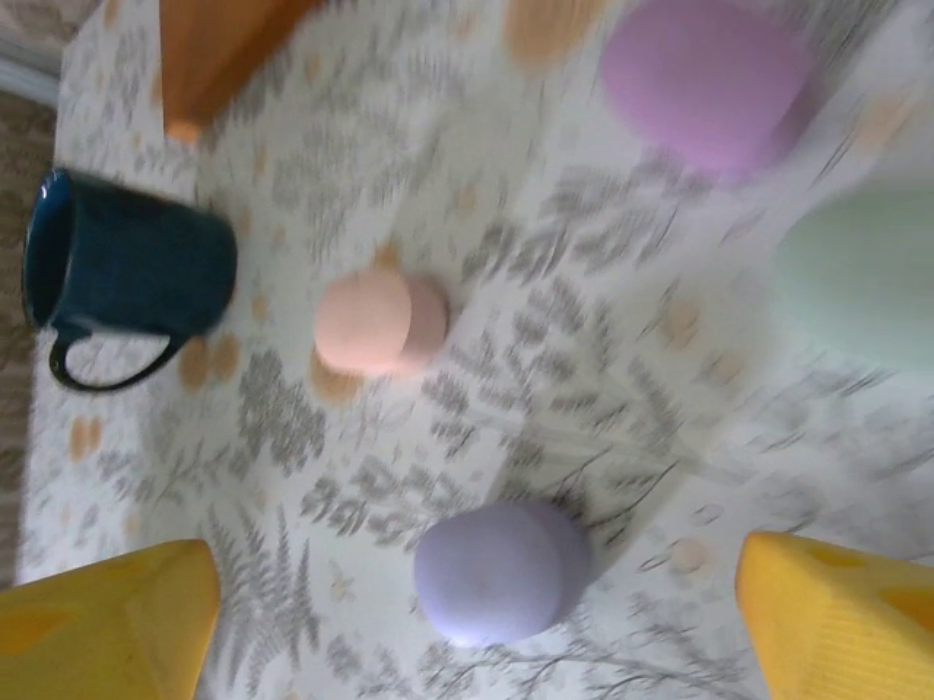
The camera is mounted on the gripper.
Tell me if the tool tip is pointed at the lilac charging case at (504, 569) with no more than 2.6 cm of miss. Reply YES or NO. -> NO.
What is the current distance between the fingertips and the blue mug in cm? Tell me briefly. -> Roughly 27.4 cm.
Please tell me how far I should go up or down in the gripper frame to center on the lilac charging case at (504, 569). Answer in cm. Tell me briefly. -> It's 6.0 cm down in the gripper's frame.
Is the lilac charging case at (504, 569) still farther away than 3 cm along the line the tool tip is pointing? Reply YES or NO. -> YES.
